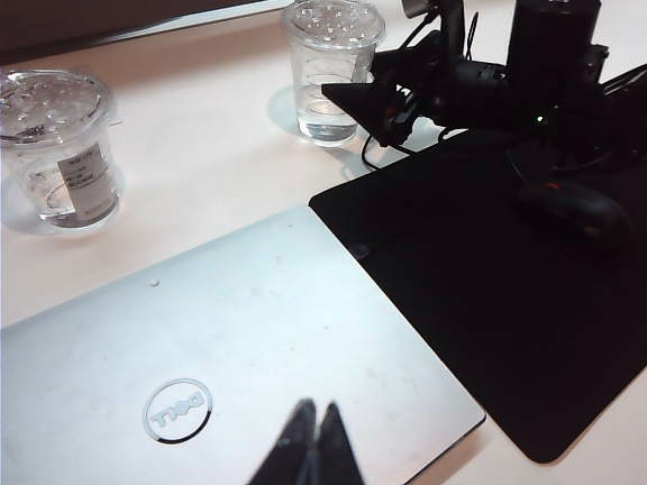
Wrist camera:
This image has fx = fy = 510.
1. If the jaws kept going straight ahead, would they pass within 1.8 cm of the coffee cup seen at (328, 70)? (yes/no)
no
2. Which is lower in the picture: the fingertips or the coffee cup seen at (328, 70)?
In the picture, the fingertips appear lower than the coffee cup seen at (328, 70).
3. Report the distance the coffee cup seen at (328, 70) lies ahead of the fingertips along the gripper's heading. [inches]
Estimated 16 in.
